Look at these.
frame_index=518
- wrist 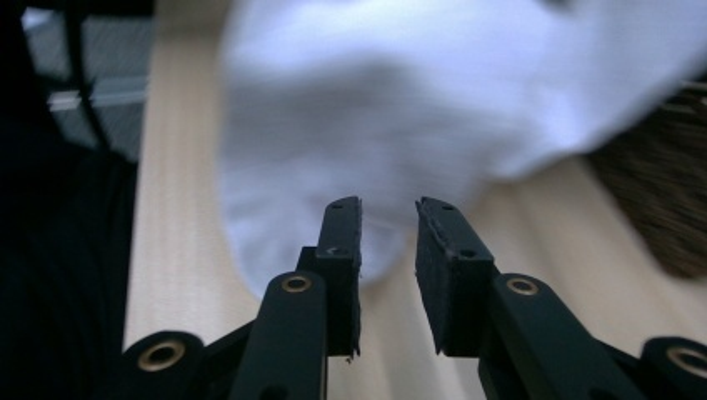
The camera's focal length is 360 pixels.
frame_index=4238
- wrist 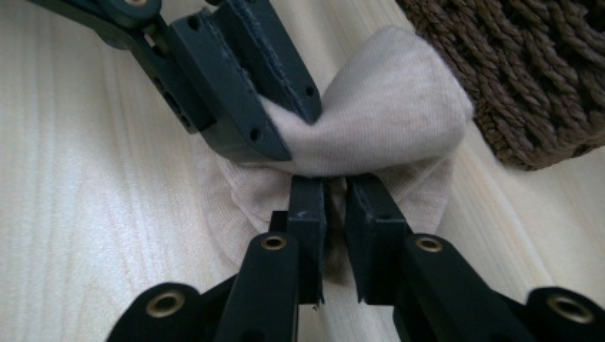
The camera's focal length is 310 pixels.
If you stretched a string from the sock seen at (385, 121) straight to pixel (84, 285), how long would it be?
0.109 m.
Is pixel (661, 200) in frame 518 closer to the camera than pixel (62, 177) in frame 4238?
No.
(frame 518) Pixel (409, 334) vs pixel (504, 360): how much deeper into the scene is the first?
0.079 m.
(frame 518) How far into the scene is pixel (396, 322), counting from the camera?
0.149 m.
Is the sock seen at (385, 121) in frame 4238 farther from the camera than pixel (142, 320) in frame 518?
No.
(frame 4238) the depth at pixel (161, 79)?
0.070 m.
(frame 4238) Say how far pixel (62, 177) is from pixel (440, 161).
0.131 m.
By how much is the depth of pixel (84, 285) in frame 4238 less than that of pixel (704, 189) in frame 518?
0.041 m.
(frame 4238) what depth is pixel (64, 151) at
0.119 m.
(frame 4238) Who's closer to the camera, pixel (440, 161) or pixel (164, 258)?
Pixel (440, 161).
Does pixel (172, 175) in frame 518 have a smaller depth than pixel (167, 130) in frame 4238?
No.
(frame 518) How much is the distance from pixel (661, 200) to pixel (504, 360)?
0.144 m.
